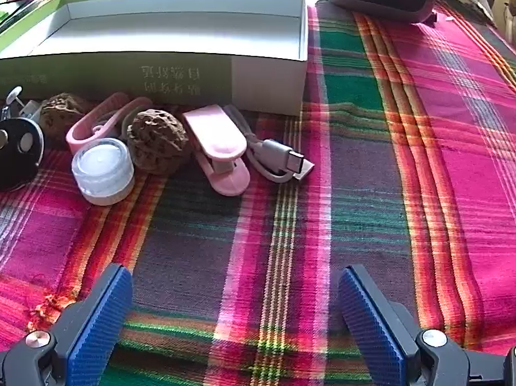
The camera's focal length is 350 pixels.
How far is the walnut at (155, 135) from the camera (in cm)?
15.7
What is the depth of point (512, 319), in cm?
10.1
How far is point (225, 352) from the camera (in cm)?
10.6
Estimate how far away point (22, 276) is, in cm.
12.5
